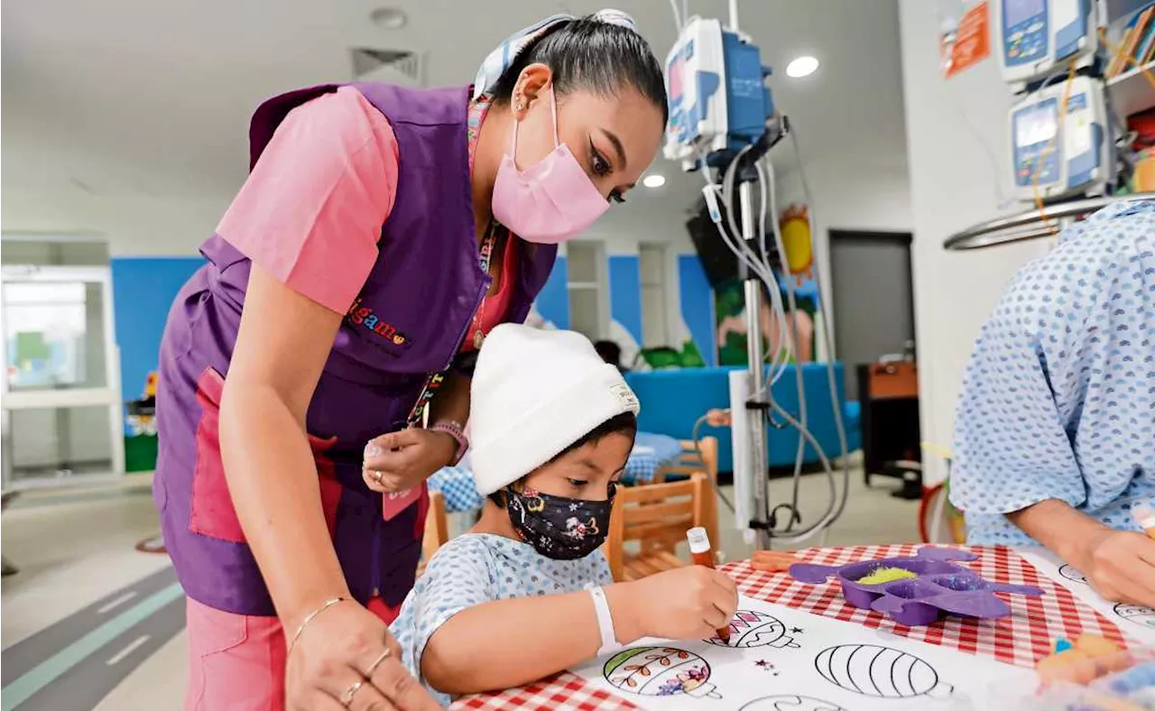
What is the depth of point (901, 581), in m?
0.649
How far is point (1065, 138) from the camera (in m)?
1.276
